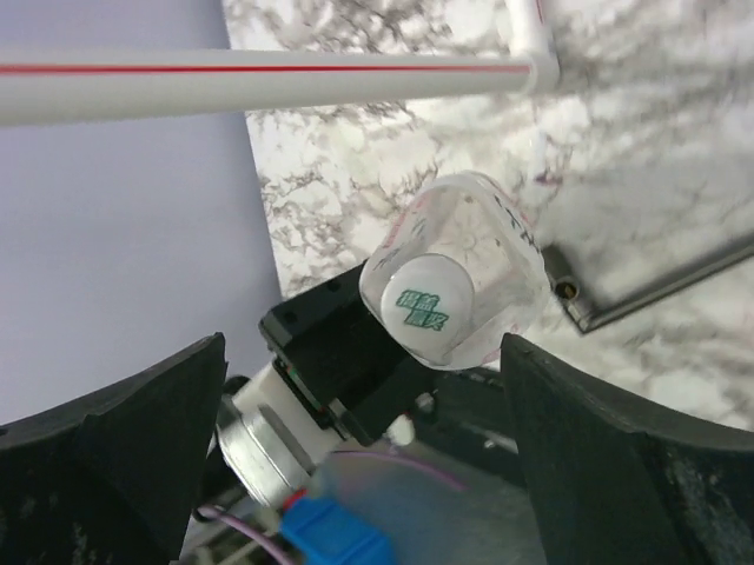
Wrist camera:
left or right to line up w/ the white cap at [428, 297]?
I'd say right.
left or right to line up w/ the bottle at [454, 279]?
I'd say right.
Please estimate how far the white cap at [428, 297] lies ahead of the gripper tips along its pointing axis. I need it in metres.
Roughly 0.016 metres.
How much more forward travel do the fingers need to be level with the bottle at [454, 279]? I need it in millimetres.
Looks like 20 millimetres.
